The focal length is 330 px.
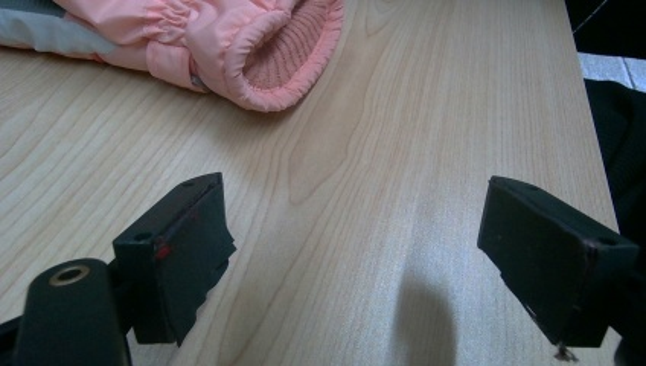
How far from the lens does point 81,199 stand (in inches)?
4.84

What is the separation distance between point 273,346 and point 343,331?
0.022m

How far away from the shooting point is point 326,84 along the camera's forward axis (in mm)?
172

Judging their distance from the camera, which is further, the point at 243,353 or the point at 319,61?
the point at 319,61

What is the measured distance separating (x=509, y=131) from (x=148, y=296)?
0.541ft

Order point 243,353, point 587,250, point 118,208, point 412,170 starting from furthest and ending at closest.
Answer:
1. point 412,170
2. point 118,208
3. point 243,353
4. point 587,250

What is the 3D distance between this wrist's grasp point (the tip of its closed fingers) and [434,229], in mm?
37

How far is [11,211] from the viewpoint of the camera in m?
0.118

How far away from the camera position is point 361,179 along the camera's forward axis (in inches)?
5.42

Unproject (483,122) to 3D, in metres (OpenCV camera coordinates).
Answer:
(0.080, -0.030, 0.163)

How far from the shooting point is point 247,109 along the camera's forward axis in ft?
0.471

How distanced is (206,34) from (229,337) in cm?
11.1

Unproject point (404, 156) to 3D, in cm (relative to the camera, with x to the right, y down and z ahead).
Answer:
(3.6, -1.2, 14.7)

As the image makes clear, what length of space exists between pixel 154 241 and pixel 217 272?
0.041 m

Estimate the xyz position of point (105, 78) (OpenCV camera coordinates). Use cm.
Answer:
(-10.8, -5.2, 16.3)

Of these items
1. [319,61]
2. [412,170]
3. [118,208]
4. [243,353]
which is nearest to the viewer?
[243,353]

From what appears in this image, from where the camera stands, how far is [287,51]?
15.9 centimetres

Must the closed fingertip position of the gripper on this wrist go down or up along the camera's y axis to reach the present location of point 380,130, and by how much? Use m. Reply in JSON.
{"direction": "up", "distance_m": 0.032}

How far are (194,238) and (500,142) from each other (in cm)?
14.3

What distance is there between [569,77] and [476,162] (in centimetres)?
10.1

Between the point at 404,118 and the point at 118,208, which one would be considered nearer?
the point at 118,208

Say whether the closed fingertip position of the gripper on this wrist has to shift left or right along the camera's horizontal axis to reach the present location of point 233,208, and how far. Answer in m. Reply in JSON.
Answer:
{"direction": "left", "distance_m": 0.043}

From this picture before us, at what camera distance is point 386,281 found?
0.113 meters

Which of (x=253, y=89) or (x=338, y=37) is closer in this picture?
(x=253, y=89)

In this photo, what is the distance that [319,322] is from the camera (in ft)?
0.340

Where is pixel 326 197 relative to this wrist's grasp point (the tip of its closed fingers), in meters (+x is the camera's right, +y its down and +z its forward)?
(-0.008, -0.002, 0.018)

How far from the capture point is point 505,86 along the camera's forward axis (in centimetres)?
18.2
